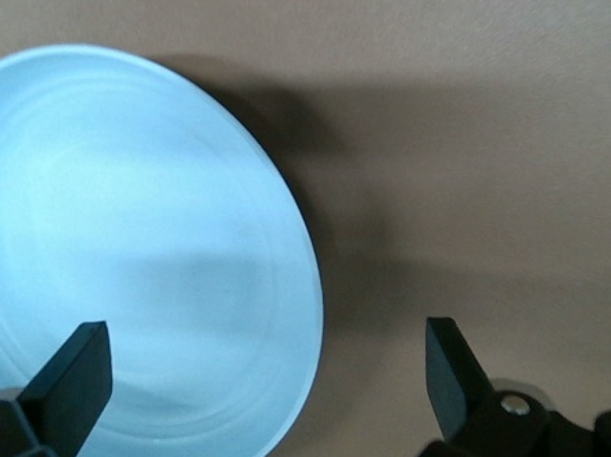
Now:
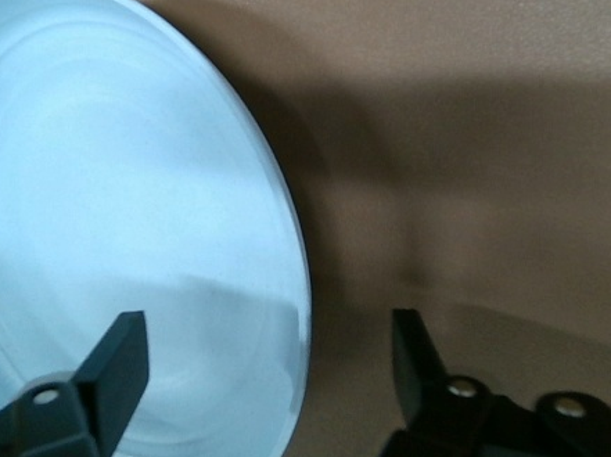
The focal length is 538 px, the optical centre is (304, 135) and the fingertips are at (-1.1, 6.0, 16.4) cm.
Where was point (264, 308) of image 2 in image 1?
[269, 270]
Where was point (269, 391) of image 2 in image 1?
[287, 349]
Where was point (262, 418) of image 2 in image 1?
[282, 376]
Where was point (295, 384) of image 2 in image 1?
[312, 339]
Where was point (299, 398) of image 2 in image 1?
[313, 350]
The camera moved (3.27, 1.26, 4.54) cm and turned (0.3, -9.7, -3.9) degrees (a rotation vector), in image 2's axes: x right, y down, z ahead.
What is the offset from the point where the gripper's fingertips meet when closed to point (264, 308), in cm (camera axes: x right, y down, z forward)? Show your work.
Same point in image 1: (269, 270)
Lens distortion: small
Without the rotation = (269, 270) rotated by (-0.3, 9.7, 3.9) degrees = (351, 274)
Parallax in x = 351 - 264 = 87 px
Pixels from centre = 351 - 304 = 47 px
Depth = (focal length * move right - pixels from centre * move ahead) / parallax = (538 * 3.27 - 47 * 4.54) / 87 = (1759.26 - 213.38) / 87 = 1545.88 / 87 = 17.8 cm
Right of the camera = (x - centre x) * depth / focal length = (264 - 304) * 17.8 / 538 = -1.3 cm
Down from the camera = (y - centre y) * depth / focal length = (308 - 135) * 17.8 / 538 = 5.7 cm
Offset = (right, down, depth) - fingertips = (-1.3, 5.7, 17.8) - (-1.1, 6.0, 16.4) = (-0.2, -0.3, 1.4) cm
Between the fingers? maybe
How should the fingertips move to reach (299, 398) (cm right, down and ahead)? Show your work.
Same point in image 1: (313, 350)
Lens distortion: small
Without the rotation = (313, 350) rotated by (-0.3, 9.7, 3.9) degrees = (390, 360)
Parallax in x = 390 - 299 = 91 px
Pixels from centre = 390 - 304 = 86 px
Depth = (focal length * move right - pixels from centre * move ahead) / parallax = (538 * 3.27 - 86 * 4.54) / 91 = (1759.26 - 390.44) / 91 = 1368.82 / 91 = 15.0 cm
Right of the camera = (x - centre x) * depth / focal length = (299 - 304) * 15.0 / 538 = -0.1 cm
Down from the camera = (y - centre y) * depth / focal length = (398 - 135) * 15.0 / 538 = 7.3 cm
Offset = (right, down, depth) - fingertips = (-0.1, 7.3, 15.0) - (-1.1, 6.0, 16.4) = (1.0, 1.3, -1.4) cm
Between the fingers? maybe
